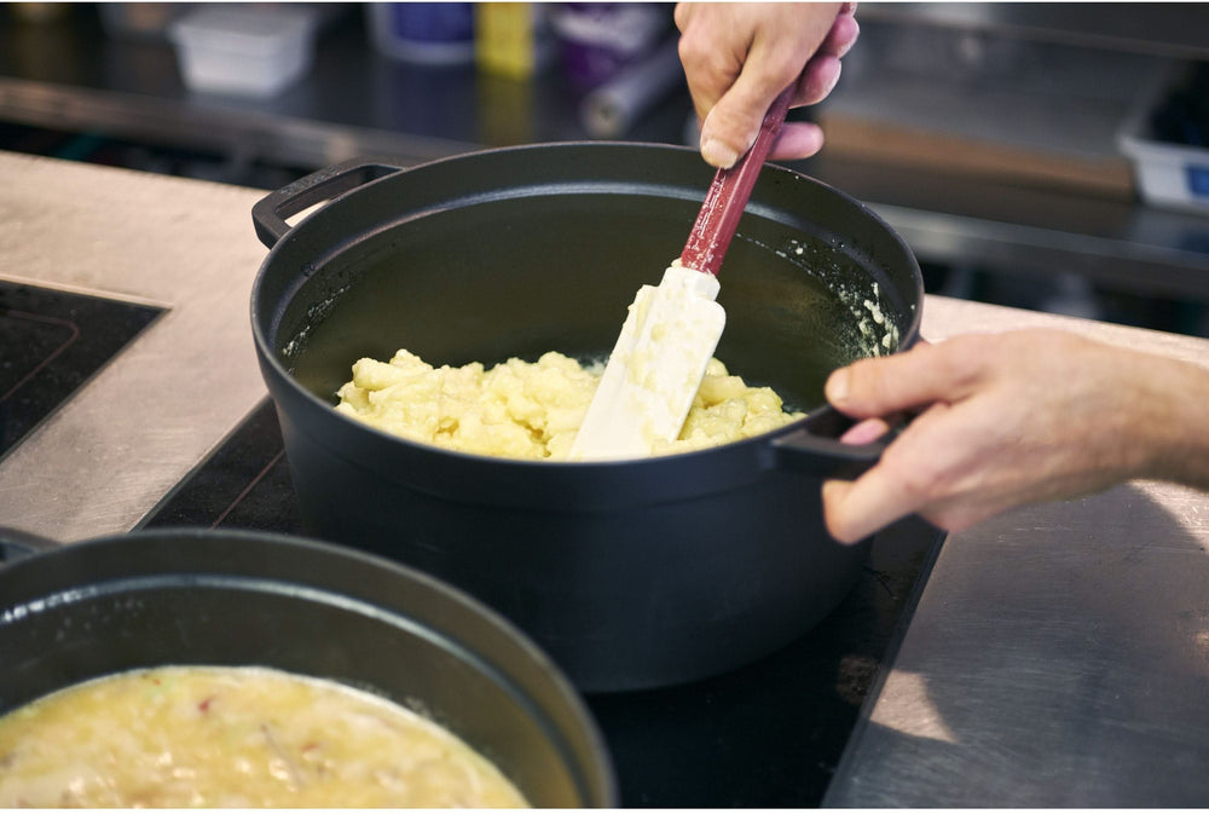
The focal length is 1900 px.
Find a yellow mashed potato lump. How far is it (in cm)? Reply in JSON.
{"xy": [532, 404], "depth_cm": 93.9}
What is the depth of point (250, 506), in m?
0.923
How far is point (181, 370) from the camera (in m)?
1.034
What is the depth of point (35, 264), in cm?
113.0
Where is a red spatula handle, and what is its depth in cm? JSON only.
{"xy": [732, 196], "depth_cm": 90.8}
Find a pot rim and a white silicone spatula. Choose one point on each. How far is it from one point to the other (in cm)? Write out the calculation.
Pot rim: at (565, 466), depth ≈ 74.2 cm
White silicone spatula: at (675, 323), depth ≈ 89.9 cm
Offset in the image plane ≈ 8.0 cm
Depth offset = 89.9 − 74.2 = 15.7 cm
Total distance = √(offset in the image plane² + depth offset²) = √(8.0² + 15.7²) = 17.6 cm
